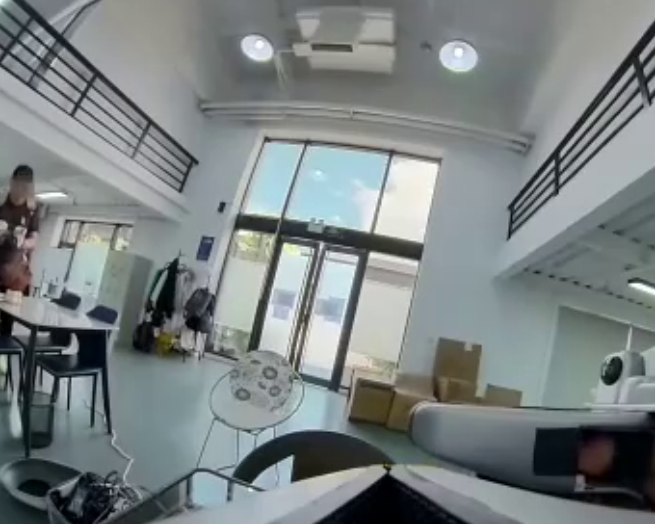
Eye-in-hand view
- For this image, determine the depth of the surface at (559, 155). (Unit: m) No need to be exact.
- 2.6m.
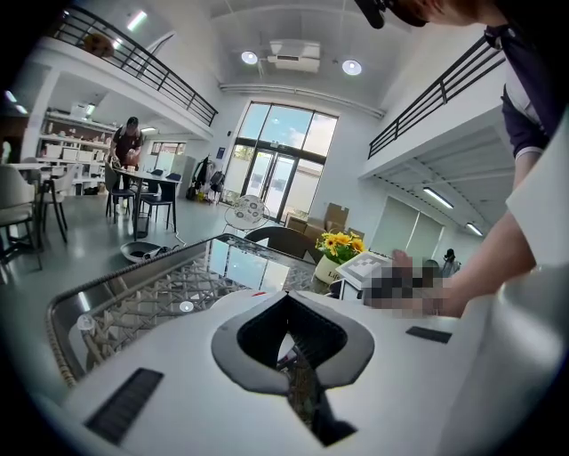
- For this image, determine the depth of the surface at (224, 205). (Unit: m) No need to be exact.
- 4.6m.
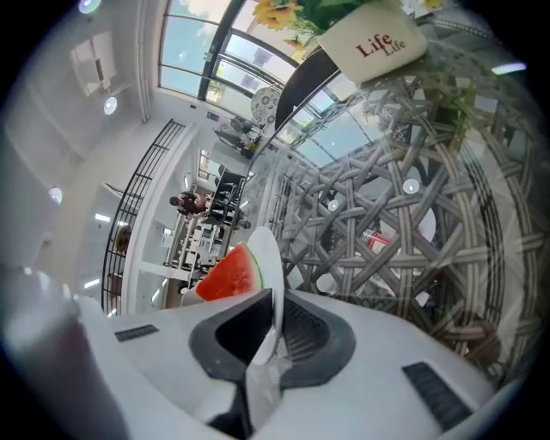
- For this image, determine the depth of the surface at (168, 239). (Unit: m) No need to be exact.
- 3.6m.
